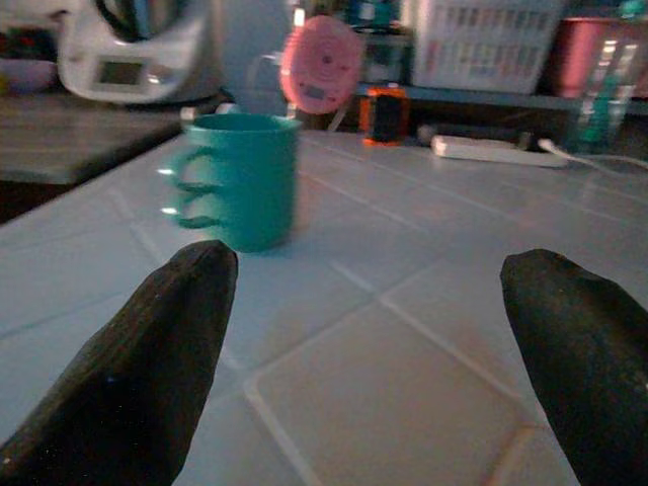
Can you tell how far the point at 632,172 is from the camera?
22.9 in
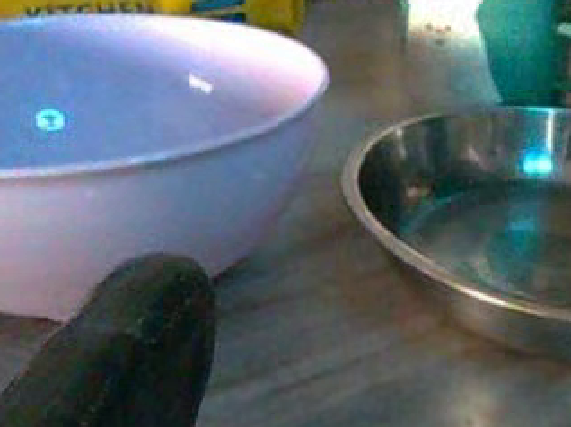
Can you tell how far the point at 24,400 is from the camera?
2.7 in
